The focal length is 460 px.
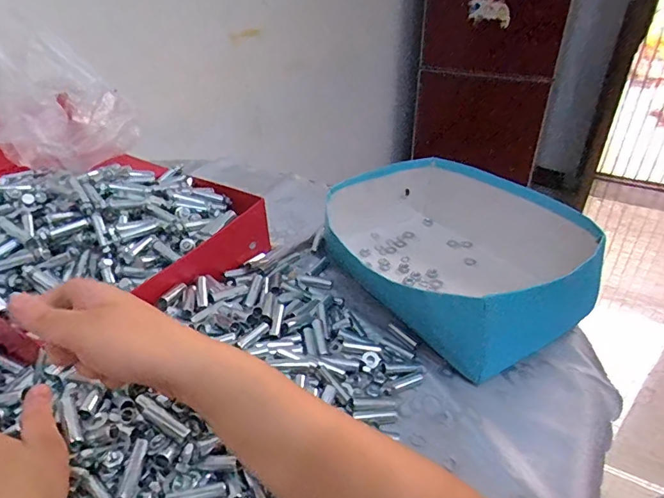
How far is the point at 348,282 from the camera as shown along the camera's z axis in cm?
56.6

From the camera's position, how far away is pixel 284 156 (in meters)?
1.452

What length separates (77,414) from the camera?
1.125 ft

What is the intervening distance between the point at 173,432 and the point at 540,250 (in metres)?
0.457

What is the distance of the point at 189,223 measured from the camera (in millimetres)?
540

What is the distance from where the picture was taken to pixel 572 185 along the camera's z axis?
92.72 inches

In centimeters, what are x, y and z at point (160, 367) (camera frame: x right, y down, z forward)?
(-9.3, 6.4, 25.0)

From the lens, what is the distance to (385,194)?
0.694 m

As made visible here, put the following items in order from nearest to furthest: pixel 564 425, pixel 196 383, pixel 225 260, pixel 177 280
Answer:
pixel 196 383 → pixel 564 425 → pixel 177 280 → pixel 225 260

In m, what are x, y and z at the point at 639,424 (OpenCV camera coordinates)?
(0.872, 0.496, 1.305)

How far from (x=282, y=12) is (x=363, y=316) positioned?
0.969 m

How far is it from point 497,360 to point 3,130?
0.601m

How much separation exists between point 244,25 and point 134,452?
3.988 feet

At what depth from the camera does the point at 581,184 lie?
228.1 centimetres

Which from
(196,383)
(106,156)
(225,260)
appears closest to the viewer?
(196,383)

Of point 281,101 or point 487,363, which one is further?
point 281,101

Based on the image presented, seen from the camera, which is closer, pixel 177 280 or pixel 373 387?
pixel 373 387

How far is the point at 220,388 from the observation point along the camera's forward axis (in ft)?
0.843

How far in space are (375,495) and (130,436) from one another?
0.192 meters

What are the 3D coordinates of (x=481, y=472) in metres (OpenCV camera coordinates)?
(0.119, 0.178, 0.366)

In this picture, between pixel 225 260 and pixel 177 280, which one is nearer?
pixel 177 280

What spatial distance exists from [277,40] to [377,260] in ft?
2.857

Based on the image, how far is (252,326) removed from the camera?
457 mm
